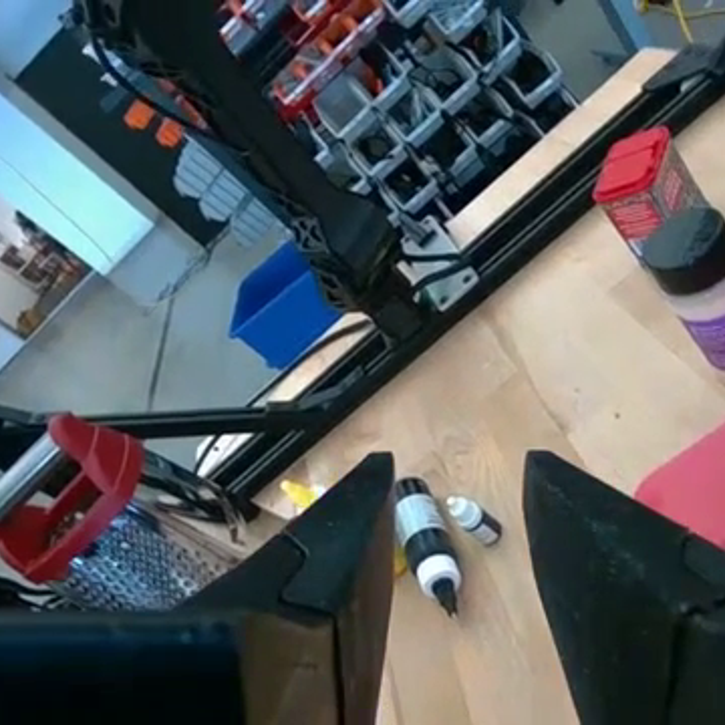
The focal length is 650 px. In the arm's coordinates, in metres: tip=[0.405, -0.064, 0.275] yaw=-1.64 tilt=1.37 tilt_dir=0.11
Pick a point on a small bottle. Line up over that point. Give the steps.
Small bottle: pixel (693, 254)
Going straight down, the gripper lands: right of the image
Error right in the image ≈ 0.064 m (as if seen from straight overhead; perspective puts the point's pixel left of the landing spot)
Error up in the image ≈ 0.224 m
Image right, in the arm's axes = (cos(yaw), sin(yaw)) = (cos(-1.64), sin(-1.64)) = (-0.069, -0.998)
Image up, in the arm's axes = (-sin(yaw), cos(yaw)) = (0.998, -0.069)
Move = error right · image right + error up · image up = 0.064 · (-0.069, -0.998) + 0.224 · (0.998, -0.069) = (0.219, -0.079) m
Goal = tip + move = (0.405, -0.064) + (0.219, -0.079) = (0.624, -0.143) m
Distance to move = √(0.219² + (-0.079)²) = 0.233 m
Lined up before moving (within 0.02 m)? 0.233 ≥ 0.02, so no
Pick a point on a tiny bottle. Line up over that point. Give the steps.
Tiny bottle: pixel (419, 522)
Going straight down, the gripper lands: right of the image
Error right in the image ≈ -0.177 m
Error up in the image ≈ 0.231 m
Image right, in the arm's axes = (cos(yaw), sin(yaw)) = (cos(-1.64), sin(-1.64)) = (-0.069, -0.998)
Image up, in the arm's axes = (-sin(yaw), cos(yaw)) = (0.998, -0.069)
Move = error right · image right + error up · image up = -0.177 · (-0.069, -0.998) + 0.231 · (0.998, -0.069) = (0.243, 0.161) m
Goal = tip + move = (0.405, -0.064) + (0.243, 0.161) = (0.648, 0.097) m
Distance to move = √(0.243² + 0.161²) = 0.291 m
Lined up before moving (within 0.02 m)? 0.291 ≥ 0.02, so no
